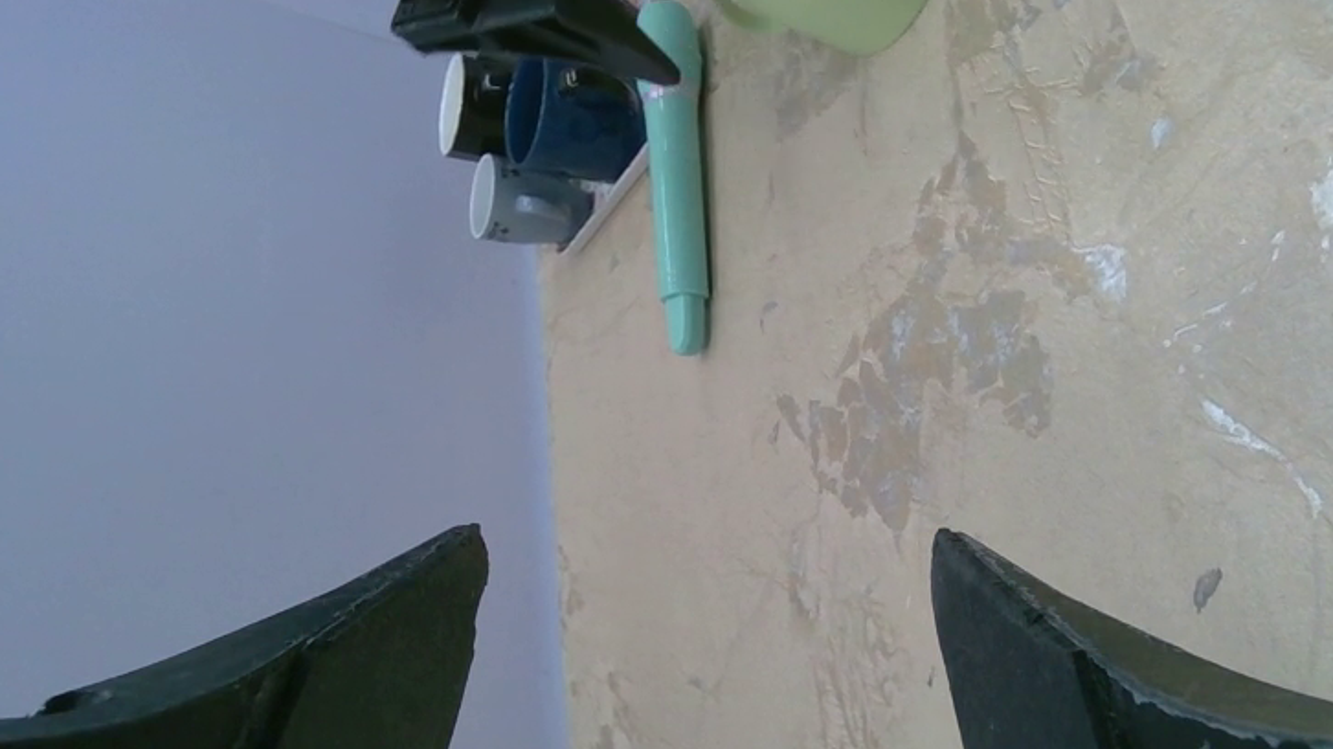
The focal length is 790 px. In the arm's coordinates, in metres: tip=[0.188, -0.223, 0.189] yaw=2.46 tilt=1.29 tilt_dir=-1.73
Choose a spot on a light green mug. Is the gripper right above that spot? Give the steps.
Light green mug: at (854, 11)
Where the gripper would land: (1219, 545)
Error right in the image: about -0.127 m
Error up in the image: about 0.241 m
Image right, in the arm's axes = (cos(yaw), sin(yaw)) = (cos(2.46), sin(2.46)) = (-0.777, 0.630)
Image up, in the arm's axes = (-sin(yaw), cos(yaw)) = (-0.630, -0.777)
Move = error right * image right + error up * image up = -0.127 * (-0.777, 0.630) + 0.241 * (-0.630, -0.777) = (-0.053, -0.267) m
New position = tip + move = (0.188, -0.223) + (-0.053, -0.267) = (0.135, -0.490) m
Length of the move = sqrt((-0.053)^2 + (-0.267)^2) = 0.272 m
Lined up (within 0.02 m)? 0.272 >= 0.02, so no
